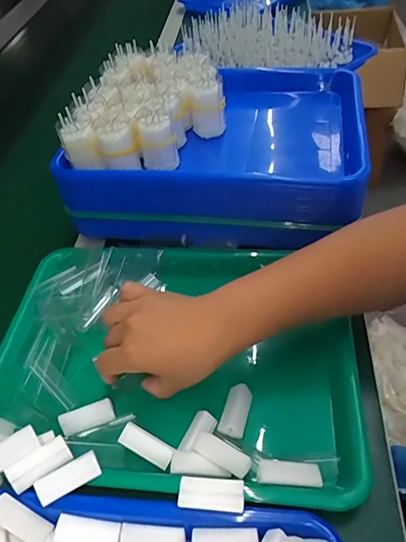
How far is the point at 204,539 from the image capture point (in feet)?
0.984

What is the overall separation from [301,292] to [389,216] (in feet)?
0.303

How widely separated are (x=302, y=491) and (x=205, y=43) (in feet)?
2.517

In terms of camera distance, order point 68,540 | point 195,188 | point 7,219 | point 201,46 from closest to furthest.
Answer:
point 68,540 < point 195,188 < point 201,46 < point 7,219

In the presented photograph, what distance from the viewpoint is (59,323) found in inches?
16.77

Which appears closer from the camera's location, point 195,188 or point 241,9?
point 195,188

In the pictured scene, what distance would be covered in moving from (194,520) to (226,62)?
71.7cm

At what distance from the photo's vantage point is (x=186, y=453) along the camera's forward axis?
338mm

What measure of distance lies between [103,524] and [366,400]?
0.234 m

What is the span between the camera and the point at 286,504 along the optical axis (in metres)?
0.305

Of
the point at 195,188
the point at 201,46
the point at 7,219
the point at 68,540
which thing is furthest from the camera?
the point at 7,219

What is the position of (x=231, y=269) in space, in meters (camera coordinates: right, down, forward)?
(0.031, -0.001, 0.473)

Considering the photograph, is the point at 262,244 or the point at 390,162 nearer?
the point at 262,244

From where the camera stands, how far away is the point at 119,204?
1.532ft

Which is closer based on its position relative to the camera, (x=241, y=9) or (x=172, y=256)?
(x=172, y=256)

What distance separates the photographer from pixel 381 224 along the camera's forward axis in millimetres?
328

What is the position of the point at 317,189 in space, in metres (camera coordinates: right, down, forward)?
(0.109, -0.077, 0.407)

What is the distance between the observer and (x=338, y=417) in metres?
0.352

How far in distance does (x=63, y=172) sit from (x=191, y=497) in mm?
337

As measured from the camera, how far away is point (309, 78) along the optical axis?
1.795ft

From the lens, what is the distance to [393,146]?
4.805ft

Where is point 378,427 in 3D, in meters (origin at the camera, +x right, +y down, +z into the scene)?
(0.147, 0.130, 0.359)

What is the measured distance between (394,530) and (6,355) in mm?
358
